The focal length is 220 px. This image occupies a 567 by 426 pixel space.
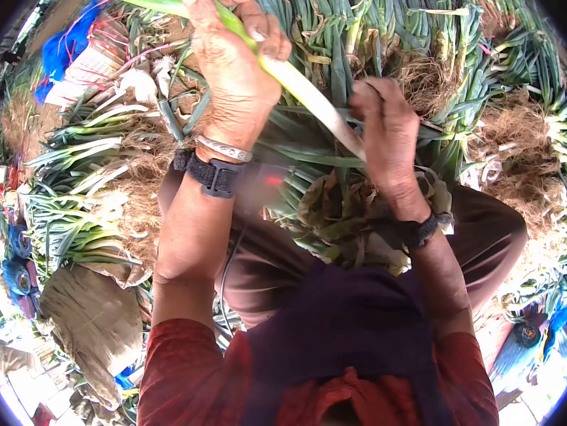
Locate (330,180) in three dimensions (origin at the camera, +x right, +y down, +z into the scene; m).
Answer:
(0.115, -0.080, 0.526)

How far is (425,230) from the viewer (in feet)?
0.691

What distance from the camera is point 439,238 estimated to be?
0.213 meters

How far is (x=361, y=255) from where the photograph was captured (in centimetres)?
50.5

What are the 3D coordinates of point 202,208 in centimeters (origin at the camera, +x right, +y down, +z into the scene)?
(-7.9, -0.4, 20.3)

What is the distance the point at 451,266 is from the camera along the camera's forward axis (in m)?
0.213

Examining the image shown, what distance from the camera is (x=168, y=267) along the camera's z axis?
22.5cm

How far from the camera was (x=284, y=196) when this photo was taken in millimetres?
589

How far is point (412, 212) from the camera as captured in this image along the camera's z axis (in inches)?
8.07

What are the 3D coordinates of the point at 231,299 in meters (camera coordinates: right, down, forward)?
(-0.085, 0.140, 0.328)

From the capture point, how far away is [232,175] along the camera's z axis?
0.193 metres

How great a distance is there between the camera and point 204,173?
18.6 centimetres
